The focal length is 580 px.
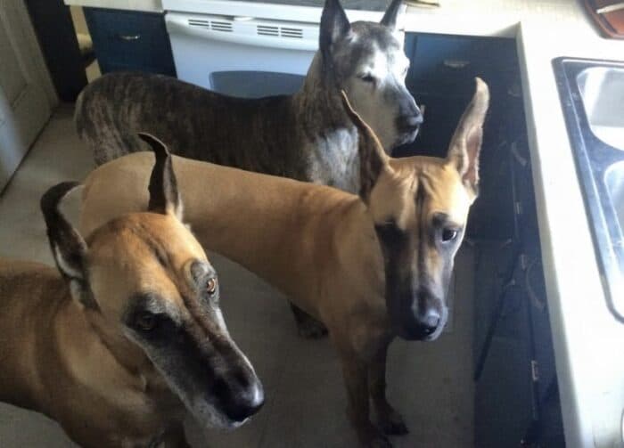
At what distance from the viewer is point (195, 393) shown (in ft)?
3.61

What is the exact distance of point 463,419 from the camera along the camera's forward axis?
1.81 meters

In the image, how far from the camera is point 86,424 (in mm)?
1347

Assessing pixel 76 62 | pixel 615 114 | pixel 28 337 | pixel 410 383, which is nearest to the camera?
pixel 28 337

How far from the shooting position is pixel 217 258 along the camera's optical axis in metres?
2.31

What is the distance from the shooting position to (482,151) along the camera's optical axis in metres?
2.10

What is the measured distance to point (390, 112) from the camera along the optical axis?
1771mm

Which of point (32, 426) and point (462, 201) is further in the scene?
point (32, 426)

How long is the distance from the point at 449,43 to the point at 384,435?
1.26 meters

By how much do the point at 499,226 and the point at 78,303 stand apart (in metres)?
1.44

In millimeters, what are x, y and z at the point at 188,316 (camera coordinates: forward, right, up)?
(1077, -231, -173)

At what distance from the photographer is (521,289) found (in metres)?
1.39

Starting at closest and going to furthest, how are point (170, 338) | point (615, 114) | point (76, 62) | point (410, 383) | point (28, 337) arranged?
1. point (170, 338)
2. point (28, 337)
3. point (615, 114)
4. point (410, 383)
5. point (76, 62)

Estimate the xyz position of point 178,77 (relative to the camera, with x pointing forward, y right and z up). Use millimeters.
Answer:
(2195, -508, 561)

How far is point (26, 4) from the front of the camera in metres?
2.65

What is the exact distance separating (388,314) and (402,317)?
0.14 meters

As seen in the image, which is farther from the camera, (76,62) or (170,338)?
(76,62)

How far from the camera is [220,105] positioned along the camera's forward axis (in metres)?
2.02

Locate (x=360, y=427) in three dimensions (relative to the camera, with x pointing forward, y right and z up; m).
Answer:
(1.67, 0.14, -0.59)

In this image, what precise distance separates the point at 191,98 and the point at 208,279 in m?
1.06

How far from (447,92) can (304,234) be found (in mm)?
836

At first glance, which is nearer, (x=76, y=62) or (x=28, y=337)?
(x=28, y=337)

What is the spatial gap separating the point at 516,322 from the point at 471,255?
89 centimetres
